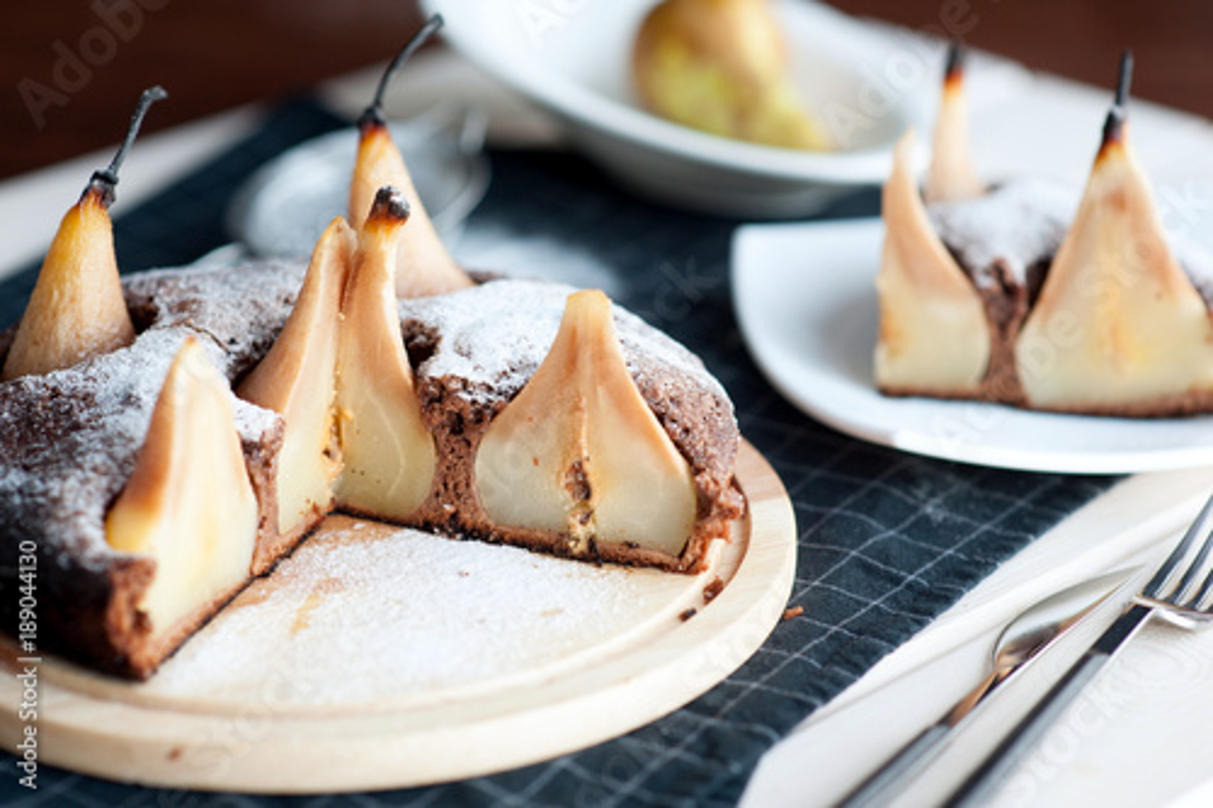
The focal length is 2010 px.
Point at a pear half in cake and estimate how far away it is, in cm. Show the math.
Pixel: (379, 382)
Opposite edges: (379, 192), (384, 518)
Apparent span = sqrt((384 - 379)^2 + (518 - 192)^2) = 326 px
True span: about 9.2 cm
Distance = focal length * true span / apparent span = 2010 * 9.2 / 326 = 56.7 cm
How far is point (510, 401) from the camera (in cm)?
55.9
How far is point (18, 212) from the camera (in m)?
0.77
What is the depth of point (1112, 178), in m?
0.62
